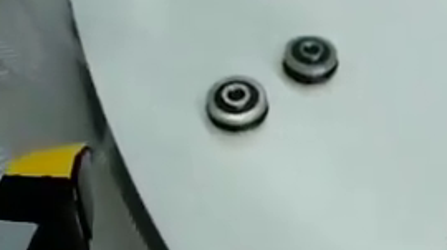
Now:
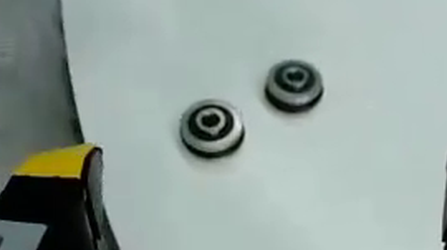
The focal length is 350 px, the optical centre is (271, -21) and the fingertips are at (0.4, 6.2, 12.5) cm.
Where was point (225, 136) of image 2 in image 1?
[251, 109]
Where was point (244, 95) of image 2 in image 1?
[263, 70]
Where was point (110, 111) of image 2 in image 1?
[132, 95]
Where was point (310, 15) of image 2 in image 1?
out of view
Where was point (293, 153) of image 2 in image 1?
[313, 126]
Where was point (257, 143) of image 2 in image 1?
[279, 116]
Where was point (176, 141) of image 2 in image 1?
[203, 117]
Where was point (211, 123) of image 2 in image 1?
[236, 97]
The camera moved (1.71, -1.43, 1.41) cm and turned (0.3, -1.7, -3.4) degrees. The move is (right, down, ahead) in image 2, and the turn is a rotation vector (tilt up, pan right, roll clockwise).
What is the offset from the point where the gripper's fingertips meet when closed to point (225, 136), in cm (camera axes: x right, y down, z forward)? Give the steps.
Match in image 1: (251, 109)
Lens distortion: significant, but it mostly cancels in the depth
With the camera's turn undone = (251, 109) rotated by (-0.3, 1.7, 3.4) degrees = (254, 110)
Disparity in x = 254 - 225 = 29 px
Pixels from centre = 254 - 271 = -17 px
Depth = (focal length * move right - pixels from centre * move ahead) / disparity = (350 * 1.71 - (-17) * 1.41) / 29 = (598.5 - (-23.97)) / 29 = 622.47 / 29 = 21.5 cm
Right of the camera ≈ -3.0 cm
Down from the camera ≈ 10.4 cm
Offset = (right, down, depth) - fingertips = (-3.0, 10.4, 21.5) - (0.4, 6.2, 12.5) = (-3.4, 4.2, 9.0) cm
Is that point where the fingertips would close? no
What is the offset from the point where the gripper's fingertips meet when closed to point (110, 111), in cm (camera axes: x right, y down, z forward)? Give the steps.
Match in image 1: (132, 95)
Lens distortion: too large to triangulate
Depth ≈ 23.4 cm
Right of the camera ≈ -12.3 cm
Down from the camera ≈ 10.1 cm
Offset = (right, down, depth) - fingertips = (-12.3, 10.1, 23.4) - (0.4, 6.2, 12.5) = (-12.7, 3.9, 10.9) cm
Is that point where the fingertips would close? no
